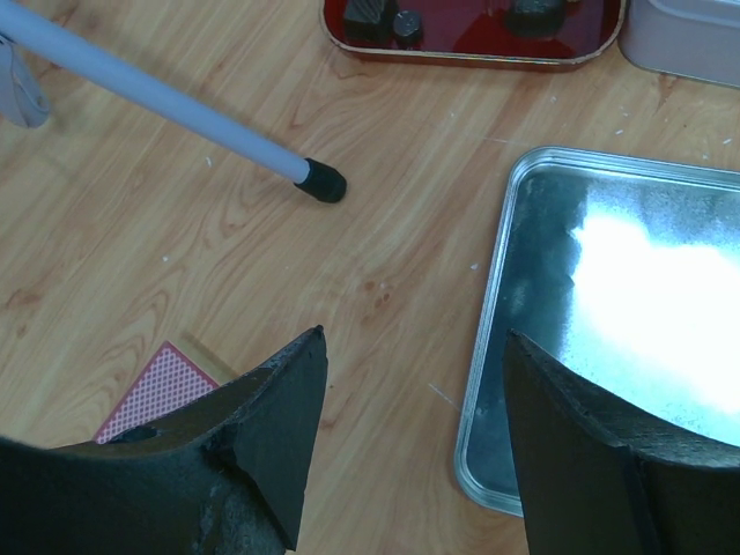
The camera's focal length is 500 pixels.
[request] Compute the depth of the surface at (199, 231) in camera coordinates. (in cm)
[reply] 30.9
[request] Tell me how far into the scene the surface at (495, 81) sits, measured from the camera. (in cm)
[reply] 28.0
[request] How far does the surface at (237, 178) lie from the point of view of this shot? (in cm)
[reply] 30.9
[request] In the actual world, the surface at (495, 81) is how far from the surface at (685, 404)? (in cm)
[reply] 19.9
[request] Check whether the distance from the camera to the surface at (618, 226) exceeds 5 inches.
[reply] Yep
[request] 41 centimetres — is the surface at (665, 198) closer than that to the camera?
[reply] Yep
